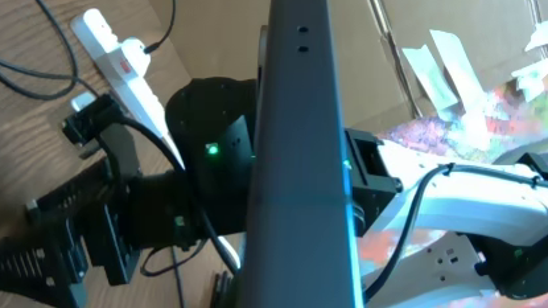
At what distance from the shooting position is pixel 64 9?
55.5 centimetres

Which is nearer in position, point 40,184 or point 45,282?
point 45,282

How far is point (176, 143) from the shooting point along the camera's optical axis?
0.885 feet

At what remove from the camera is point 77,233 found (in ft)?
0.924

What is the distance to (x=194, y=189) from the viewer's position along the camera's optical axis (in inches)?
11.91

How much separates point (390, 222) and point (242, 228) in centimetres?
11.5

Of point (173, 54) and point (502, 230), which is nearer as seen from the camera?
point (502, 230)

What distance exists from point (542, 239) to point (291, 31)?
397 millimetres

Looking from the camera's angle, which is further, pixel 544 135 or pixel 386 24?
pixel 544 135

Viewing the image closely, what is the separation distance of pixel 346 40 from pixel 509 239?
2.004 ft

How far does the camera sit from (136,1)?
0.818 metres

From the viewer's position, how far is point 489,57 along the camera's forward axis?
0.932m

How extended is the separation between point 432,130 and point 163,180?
83.2 centimetres

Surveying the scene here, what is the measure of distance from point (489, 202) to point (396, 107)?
64.4cm

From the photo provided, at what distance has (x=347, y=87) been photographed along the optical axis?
0.962 meters

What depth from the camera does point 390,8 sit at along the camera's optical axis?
0.887 m

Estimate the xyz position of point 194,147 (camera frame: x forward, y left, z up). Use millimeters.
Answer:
(263, 49, 4)

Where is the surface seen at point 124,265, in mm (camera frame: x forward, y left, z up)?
(299, 103, -77)

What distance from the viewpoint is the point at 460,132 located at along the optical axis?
101.6 cm

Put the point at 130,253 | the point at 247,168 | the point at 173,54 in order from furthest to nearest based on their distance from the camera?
the point at 173,54, the point at 130,253, the point at 247,168

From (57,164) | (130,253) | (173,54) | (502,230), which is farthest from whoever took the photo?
(173,54)

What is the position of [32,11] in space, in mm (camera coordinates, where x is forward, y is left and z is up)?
(488, 282, 167)
